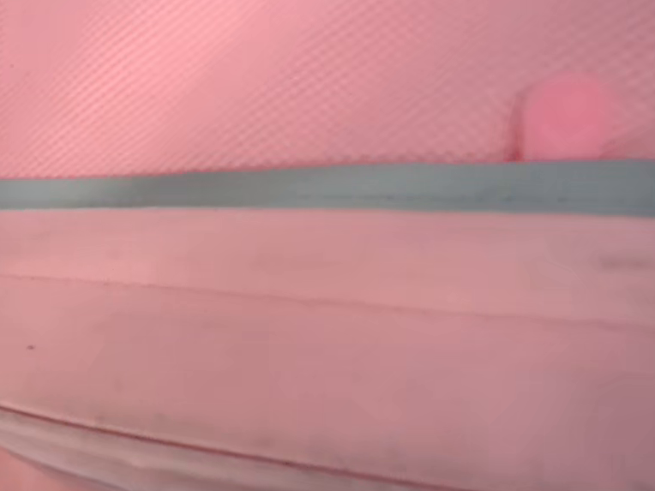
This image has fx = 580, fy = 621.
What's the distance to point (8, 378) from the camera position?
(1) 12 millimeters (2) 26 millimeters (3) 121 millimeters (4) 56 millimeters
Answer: 3
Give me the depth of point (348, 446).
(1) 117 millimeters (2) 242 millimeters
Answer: 1
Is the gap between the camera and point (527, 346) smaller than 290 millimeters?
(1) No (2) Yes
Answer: 2
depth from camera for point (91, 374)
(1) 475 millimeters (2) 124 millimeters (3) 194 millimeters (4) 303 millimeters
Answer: 2
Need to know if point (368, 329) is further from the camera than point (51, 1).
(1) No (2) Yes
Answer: 1
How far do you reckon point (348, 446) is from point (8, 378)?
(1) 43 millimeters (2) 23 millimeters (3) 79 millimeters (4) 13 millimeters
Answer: 3
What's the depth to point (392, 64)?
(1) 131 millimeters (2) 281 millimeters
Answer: 1
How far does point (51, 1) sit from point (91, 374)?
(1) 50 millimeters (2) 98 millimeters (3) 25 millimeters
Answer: 2
